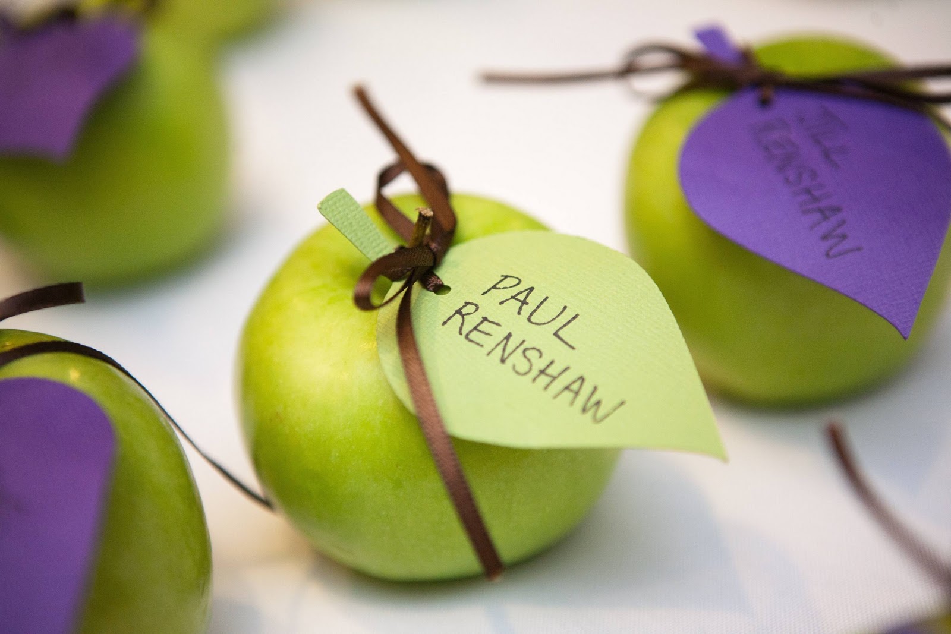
From the viewpoint of this photo, the ribbon tail at pixel (442, 442) is 257 millimeters away.
The brown ribbon at pixel (411, 360) lies at roughly 265 millimeters from the camera.
Measured point to point, the brown ribbon at pixel (411, 360) and the green paper tag at pixel (553, 349) are 28 millimeters apart.
Pixel (723, 296) is at a depth of 329 millimeters.
The green paper tag at pixel (553, 349) has a depth from the camera of 262 millimeters.
The ribbon tail at pixel (442, 442) and the green apple at pixel (375, 437) sit about 24 millimeters from each other.
